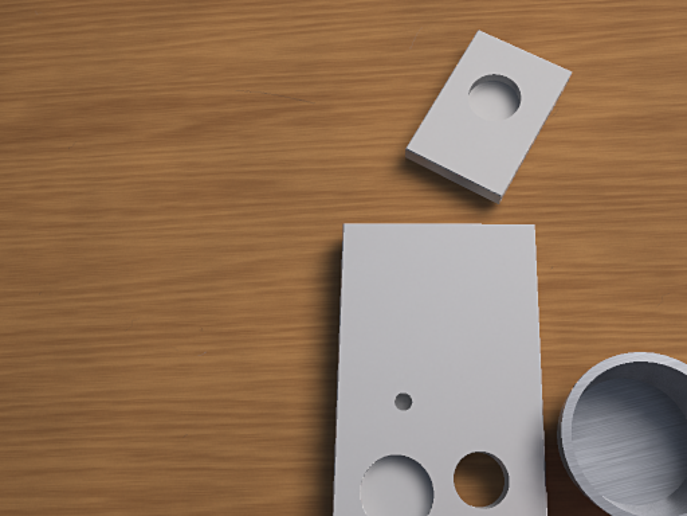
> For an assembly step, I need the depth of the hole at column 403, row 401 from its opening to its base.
roughly 0.6 cm
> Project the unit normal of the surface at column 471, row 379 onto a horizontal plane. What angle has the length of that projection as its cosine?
roughly 90 degrees
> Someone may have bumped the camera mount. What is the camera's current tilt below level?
roughly 73 degrees
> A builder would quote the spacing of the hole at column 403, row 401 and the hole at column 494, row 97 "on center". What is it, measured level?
roughly 14.6 cm
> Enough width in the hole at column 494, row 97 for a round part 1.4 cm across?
yep
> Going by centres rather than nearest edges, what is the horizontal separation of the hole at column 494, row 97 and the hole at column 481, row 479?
roughly 17.0 cm
